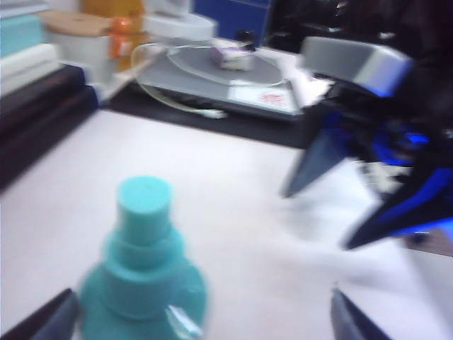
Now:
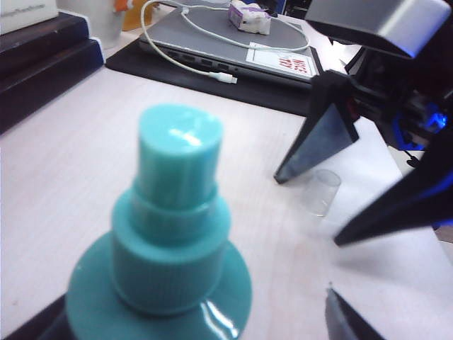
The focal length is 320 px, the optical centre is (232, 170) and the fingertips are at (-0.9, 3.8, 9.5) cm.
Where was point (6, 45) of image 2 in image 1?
[17, 100]
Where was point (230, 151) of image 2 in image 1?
[225, 179]
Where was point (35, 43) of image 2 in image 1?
[41, 95]
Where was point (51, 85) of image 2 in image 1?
[56, 130]
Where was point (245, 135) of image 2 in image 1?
[234, 165]
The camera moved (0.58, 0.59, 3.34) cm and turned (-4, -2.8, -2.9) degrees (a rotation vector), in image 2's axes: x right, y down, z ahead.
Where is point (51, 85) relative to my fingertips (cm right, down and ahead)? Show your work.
In image 1: (56, 130)
Lens distortion: small
Without the rotation = (56, 130) rotated by (4, 2.8, 2.9) degrees = (77, 100)
Shift in x = 77 − 51 = 26 px
Pixels from centre = 77 − 232 = -155 px
Depth = (focal length × move right − pixels from centre × move ahead) ÷ shift = (320 × 0.58 − (-155) × 3.34) ÷ 26 = (185.6 − (-517.7)) ÷ 26 = 703.3 ÷ 26 = 27.0 cm
Right of the camera = (x − centre x) × depth ÷ focal length = (51 − 232) × 27.0 ÷ 320 = -15.3 cm
Down from the camera = (y − centre y) × depth ÷ focal length = (85 − 170) × 27.0 ÷ 320 = -7.2 cm
From the fingertips = (right, down, depth) − fingertips = (-15.3, -7.2, 27.0) − (-0.9, 3.8, 9.5) = (-14.4, -11.0, 17.5) cm
Between the fingers? no
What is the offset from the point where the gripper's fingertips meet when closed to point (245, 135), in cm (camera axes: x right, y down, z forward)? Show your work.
In image 1: (234, 165)
Lens distortion: small
Without the rotation = (234, 165) rotated by (4, 2.8, 2.9) degrees = (251, 143)
Shift in y = 143 − 135 = 8 px, too small to triangulate
Depth ≈ 29.2 cm
Right of the camera = (x − centre x) × depth ÷ focal length = (245 − 232) × 29.2 ÷ 320 = 1.2 cm
Down from the camera = (y − centre y) × depth ÷ focal length = (135 − 170) × 29.2 ÷ 320 = -3.2 cm
From the fingertips = (right, down, depth) − fingertips = (1.2, -3.2, 29.2) − (-0.9, 3.8, 9.5) = (2.1, -7.0, 19.7) cm
Between the fingers? no
